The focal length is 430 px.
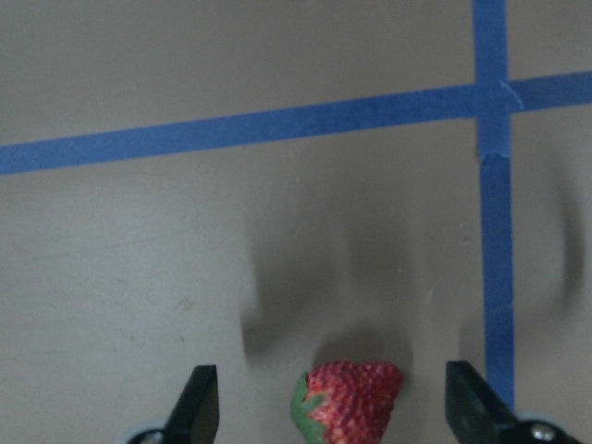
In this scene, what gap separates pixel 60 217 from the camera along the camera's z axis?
0.511ft

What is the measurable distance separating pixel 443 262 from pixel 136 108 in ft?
0.386

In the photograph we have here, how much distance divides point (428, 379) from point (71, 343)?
0.449 feet

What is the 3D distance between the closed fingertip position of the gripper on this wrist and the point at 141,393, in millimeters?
75

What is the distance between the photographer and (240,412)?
0.167 m

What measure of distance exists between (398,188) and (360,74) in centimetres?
3.9

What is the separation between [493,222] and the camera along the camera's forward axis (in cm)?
14.5

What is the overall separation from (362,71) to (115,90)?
3.25 inches

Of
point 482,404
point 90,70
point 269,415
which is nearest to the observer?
point 482,404

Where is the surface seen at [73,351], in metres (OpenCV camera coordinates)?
(-0.087, 0.050, 0.167)

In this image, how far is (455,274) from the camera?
149 mm

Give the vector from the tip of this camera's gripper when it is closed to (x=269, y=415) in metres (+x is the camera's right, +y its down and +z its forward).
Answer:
(-0.023, 0.017, 0.006)

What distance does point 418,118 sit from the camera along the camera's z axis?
0.457 ft

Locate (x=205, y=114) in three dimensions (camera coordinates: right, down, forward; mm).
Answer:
(-31, -37, 144)

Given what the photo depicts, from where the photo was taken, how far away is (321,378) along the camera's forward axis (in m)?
0.142

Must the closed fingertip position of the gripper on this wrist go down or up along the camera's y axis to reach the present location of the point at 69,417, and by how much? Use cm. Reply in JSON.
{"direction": "down", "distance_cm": 2.1}

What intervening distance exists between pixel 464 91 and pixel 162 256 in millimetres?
117

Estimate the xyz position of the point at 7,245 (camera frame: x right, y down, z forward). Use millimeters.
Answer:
(-108, 8, 160)

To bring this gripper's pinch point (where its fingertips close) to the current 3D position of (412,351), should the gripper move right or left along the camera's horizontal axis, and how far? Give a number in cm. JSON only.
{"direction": "right", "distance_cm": 3.0}

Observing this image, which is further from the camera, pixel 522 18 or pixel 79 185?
pixel 79 185

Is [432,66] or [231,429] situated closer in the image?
[432,66]

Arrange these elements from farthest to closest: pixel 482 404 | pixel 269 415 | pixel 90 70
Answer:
pixel 269 415, pixel 90 70, pixel 482 404

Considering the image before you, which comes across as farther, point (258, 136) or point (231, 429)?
point (231, 429)

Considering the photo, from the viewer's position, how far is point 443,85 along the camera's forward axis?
0.449 ft

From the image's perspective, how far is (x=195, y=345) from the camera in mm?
162

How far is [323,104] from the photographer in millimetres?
141

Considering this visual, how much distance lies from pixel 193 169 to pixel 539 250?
4.77 inches
